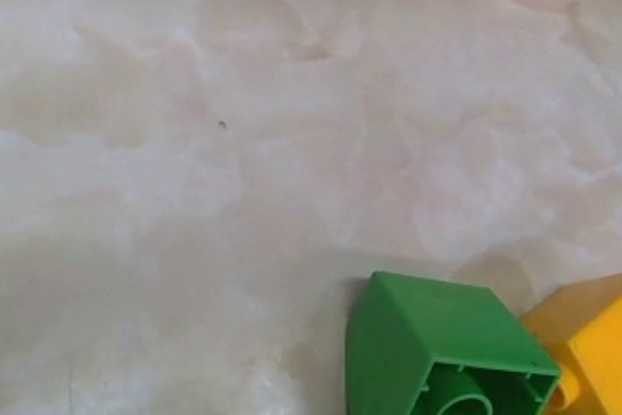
On a centred gripper, which side is a bumper pad against the green brick at <443, 383> least needed, left or right? Return JSON.
Answer:
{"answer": "left"}
If this photo were rotated 180 degrees, would the green brick at <443, 383> end up to the left or right of the yellow-orange brick at <609, 370>? Return JSON.
Answer:
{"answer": "right"}
